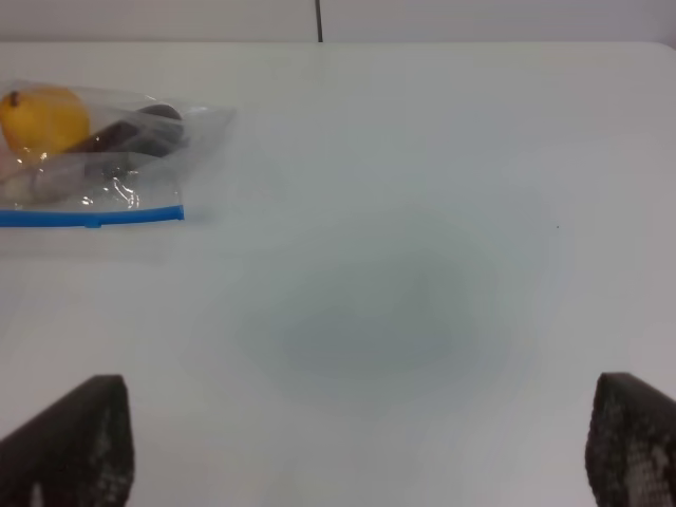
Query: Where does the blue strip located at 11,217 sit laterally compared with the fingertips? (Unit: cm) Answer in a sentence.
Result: The side offset from the fingertips to the blue strip located at 11,217 works out to 22.1 centimeters to the left.
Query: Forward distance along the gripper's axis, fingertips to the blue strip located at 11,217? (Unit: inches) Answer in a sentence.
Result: The remaining forward travel before the fingers are even with the blue strip located at 11,217 is 13.2 inches.
